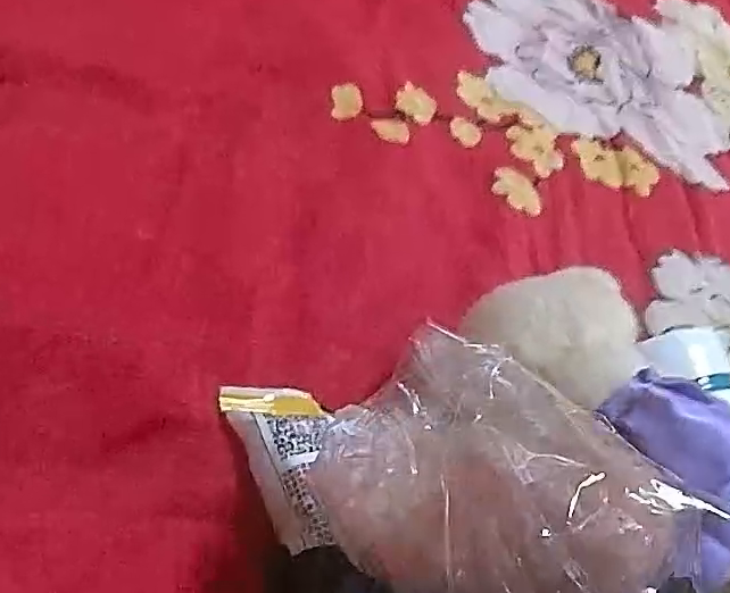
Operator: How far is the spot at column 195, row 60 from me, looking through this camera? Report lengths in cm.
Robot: 25.4 cm
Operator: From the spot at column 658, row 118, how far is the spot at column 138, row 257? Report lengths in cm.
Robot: 27.3 cm
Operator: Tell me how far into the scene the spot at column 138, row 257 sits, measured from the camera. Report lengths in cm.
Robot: 19.6 cm
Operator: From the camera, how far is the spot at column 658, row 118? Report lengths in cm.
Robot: 34.1 cm
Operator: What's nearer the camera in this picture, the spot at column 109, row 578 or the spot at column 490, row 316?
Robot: The spot at column 109, row 578
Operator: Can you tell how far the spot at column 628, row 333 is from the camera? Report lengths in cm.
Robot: 17.5 cm
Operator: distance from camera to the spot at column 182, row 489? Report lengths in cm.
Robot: 16.1 cm
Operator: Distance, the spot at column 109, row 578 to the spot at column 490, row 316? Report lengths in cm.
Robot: 11.6 cm
